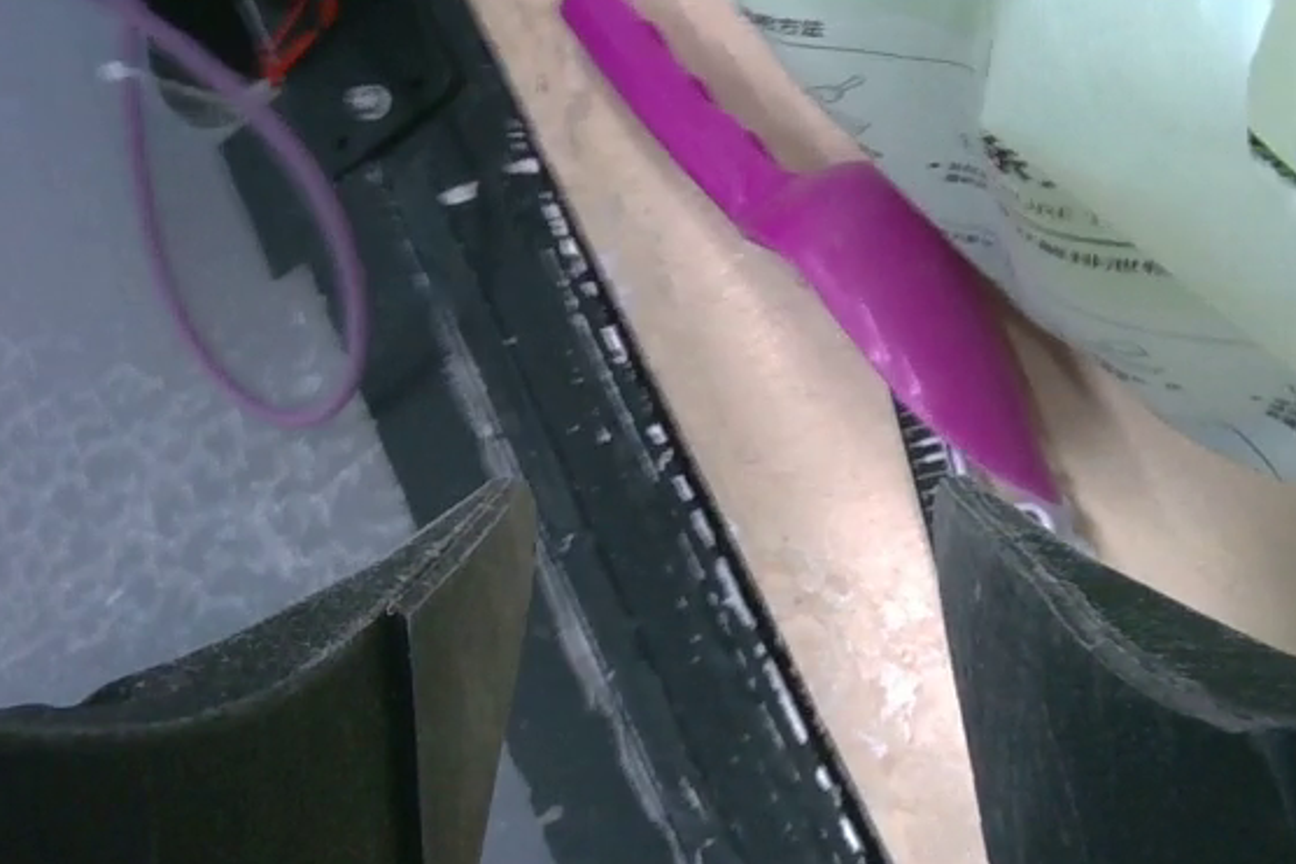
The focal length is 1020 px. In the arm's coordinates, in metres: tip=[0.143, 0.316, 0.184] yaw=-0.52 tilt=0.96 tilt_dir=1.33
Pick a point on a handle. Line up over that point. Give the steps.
Handle: at (721, 154)
Where the gripper would land: (951, 443)
Offset right in the image ≈ -0.063 m
Offset up in the image ≈ 0.088 m
Image right, in the arm's axes = (cos(yaw), sin(yaw)) = (cos(-0.52), sin(-0.52)) = (0.868, -0.497)
Image up, in the arm's axes = (-sin(yaw), cos(yaw)) = (0.497, 0.868)
Move = offset right · image right + offset up · image up = -0.063 · (0.868, -0.497) + 0.088 · (0.497, 0.868) = (-0.011, 0.108) m
Goal = tip + move = (0.143, 0.316) + (-0.011, 0.108) = (0.132, 0.424) m
Length of the move = √((-0.011)² + 0.108²) = 0.109 m
Already lined up (within 0.02 m)? 0.109 ≥ 0.02, so no
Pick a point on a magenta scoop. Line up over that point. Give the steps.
Magenta scoop: at (830, 217)
Where the gripper would land: (951, 443)
Offset right in the image ≈ -0.022 m
Offset up in the image ≈ 0.063 m
Image right, in the arm's axes = (cos(yaw), sin(yaw)) = (cos(-0.52), sin(-0.52)) = (0.868, -0.497)
Image up, in the arm's axes = (-sin(yaw), cos(yaw)) = (0.497, 0.868)
Move = offset right · image right + offset up · image up = -0.022 · (0.868, -0.497) + 0.063 · (0.497, 0.868) = (0.012, 0.066) m
Goal = tip + move = (0.143, 0.316) + (0.012, 0.066) = (0.155, 0.382) m
Length of the move = √(0.012² + 0.066²) = 0.067 m
Already lined up (within 0.02 m)? 0.067 ≥ 0.02, so no
